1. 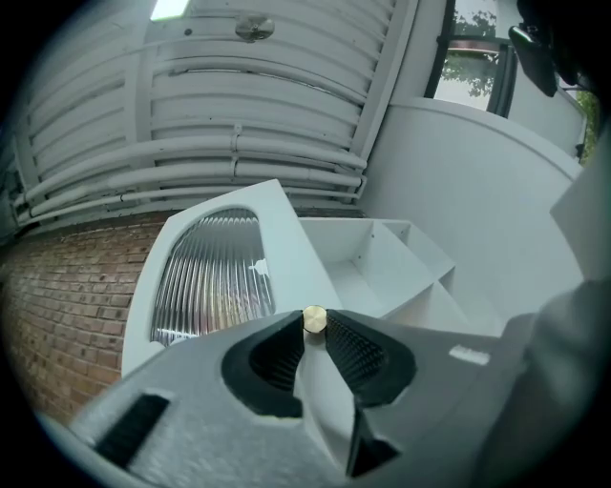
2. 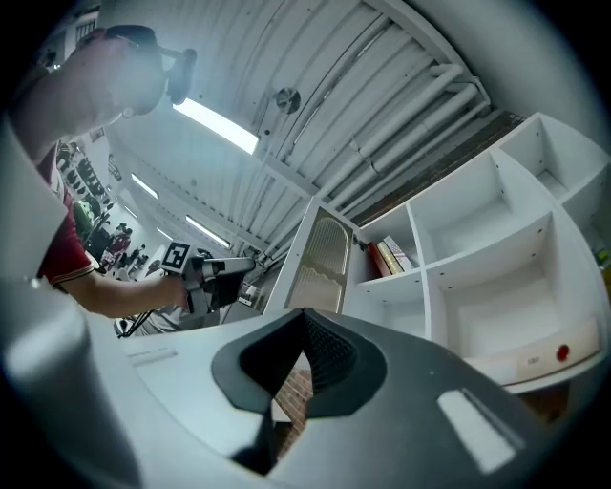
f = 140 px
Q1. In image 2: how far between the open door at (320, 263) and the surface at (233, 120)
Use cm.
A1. roughly 148.6 cm

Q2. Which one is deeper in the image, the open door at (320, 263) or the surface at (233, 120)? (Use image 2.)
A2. the surface at (233, 120)

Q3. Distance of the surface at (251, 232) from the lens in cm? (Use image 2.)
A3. roughly 308.7 cm

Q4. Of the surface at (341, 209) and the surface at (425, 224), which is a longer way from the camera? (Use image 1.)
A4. the surface at (341, 209)

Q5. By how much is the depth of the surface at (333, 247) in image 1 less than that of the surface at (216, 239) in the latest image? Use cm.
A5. 231.5 cm

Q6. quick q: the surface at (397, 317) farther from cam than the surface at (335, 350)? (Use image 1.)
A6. yes

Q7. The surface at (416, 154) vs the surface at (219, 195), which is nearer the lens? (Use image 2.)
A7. the surface at (416, 154)

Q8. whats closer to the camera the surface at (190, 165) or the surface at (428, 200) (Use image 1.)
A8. the surface at (190, 165)

